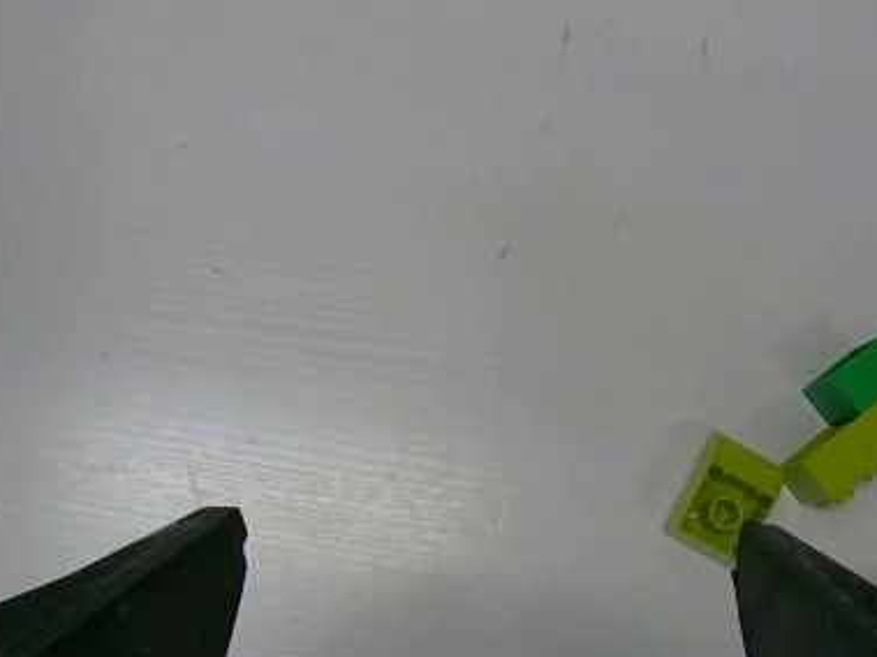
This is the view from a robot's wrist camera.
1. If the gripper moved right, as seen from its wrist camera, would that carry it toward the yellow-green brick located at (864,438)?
Yes.
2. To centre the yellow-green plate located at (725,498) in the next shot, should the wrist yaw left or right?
Right.
